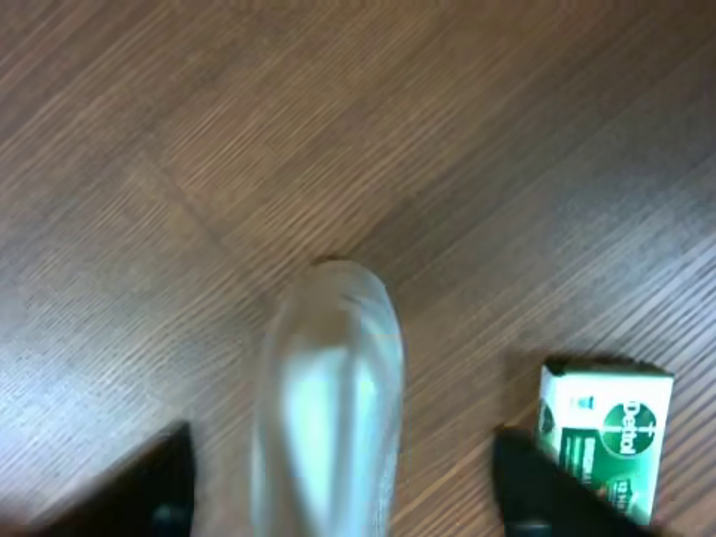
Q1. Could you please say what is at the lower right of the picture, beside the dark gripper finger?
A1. A small green and white box

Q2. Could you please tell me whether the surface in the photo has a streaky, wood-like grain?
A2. Yes, the surface has a streaky, wood-like grain.

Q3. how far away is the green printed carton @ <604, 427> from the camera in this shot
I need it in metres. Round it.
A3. 0.22 metres

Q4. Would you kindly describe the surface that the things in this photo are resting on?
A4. They are resting on a brown surface that looks like wood.

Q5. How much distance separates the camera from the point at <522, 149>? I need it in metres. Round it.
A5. 0.23 metres

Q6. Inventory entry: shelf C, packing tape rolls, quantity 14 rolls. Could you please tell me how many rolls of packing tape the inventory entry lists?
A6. The inventory entry lists 14 rolls of packing tape.

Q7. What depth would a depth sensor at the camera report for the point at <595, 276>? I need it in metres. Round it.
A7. 0.24 metres

